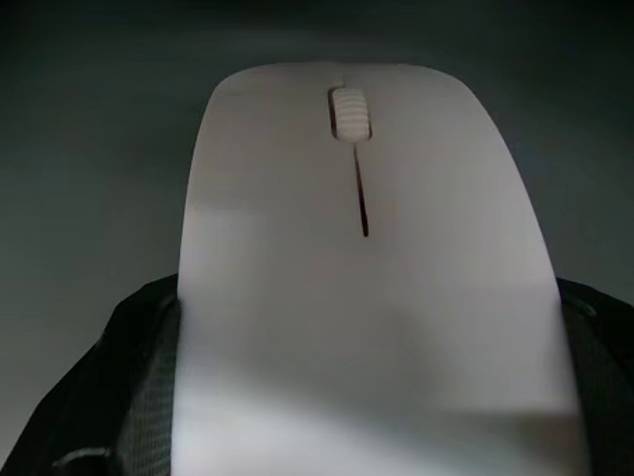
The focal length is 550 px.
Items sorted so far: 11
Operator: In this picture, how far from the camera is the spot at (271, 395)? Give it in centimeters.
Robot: 7.2 cm
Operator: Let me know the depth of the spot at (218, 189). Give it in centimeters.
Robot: 9.2 cm
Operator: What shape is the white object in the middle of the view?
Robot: It is a long, smooth shape with rounded corners that is narrower at the far end.
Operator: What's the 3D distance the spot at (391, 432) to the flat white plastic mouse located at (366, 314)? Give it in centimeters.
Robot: 1.6 cm
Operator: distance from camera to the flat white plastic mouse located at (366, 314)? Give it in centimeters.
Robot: 7.9 cm
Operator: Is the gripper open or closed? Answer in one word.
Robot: Open
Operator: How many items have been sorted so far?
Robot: So far, 11 items have been sorted.
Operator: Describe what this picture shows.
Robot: A white computer mouse with a scroll wheel fills the middle of the view, with dark gripper fingers on either side and a dim grey surface behind it.
